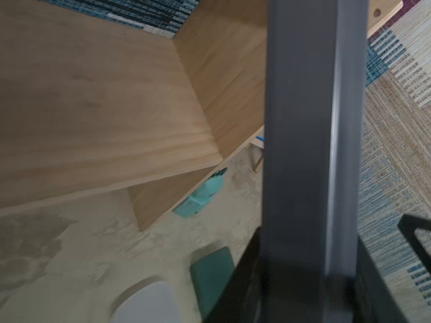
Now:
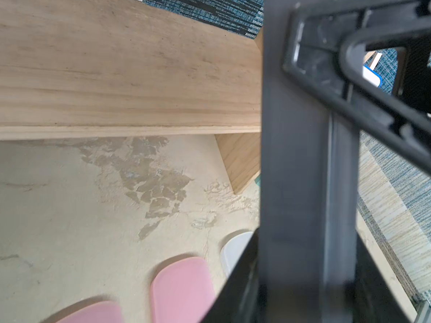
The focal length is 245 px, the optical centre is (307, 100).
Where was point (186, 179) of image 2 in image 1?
[65, 223]
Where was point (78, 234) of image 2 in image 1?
out of view
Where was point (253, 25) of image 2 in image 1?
[180, 12]
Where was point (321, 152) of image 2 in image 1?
moved
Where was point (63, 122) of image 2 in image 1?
out of view
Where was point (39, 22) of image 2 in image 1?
out of view
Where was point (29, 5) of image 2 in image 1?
out of view
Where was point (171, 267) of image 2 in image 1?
out of view
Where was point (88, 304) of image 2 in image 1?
out of view
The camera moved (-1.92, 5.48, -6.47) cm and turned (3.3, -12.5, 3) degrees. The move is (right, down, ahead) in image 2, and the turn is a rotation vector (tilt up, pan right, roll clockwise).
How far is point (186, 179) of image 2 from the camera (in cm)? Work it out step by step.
Same point in image 1: (65, 223)
Lens distortion: small, but non-square pixels can throw off triangulation
Depth by eye ≈ 44.1 cm
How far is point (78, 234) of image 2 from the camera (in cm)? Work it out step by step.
Same point in image 1: out of view, so can't triangulate
Depth by eye ≈ 30.7 cm
